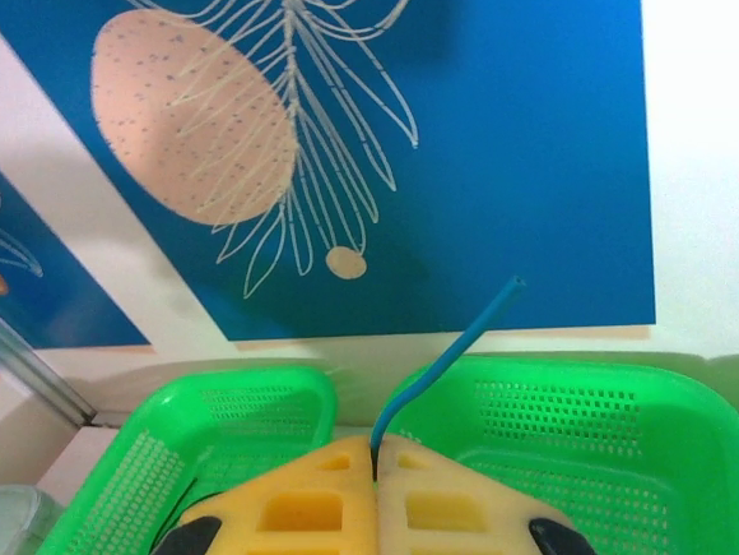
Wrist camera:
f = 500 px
camera to point (730, 327) distance pls
Use centimeters.

35.2 centimeters from the camera.

Estimate the camera's range to point (316, 79). Use centimeters.

Around 32.2 centimeters.

Depth reading at point (283, 407)? Use centimeters.

Estimated at 54.5 centimeters.

Need the farther of point (117, 144) and point (219, 480) from the camera.

The more distant is point (219, 480).

Tell me the distance between the camera and point (628, 81). Use centimeters.

About 26.9 centimeters.

How far away from the viewer does point (665, 103) sit? Use centimeters.

27.0 centimeters.

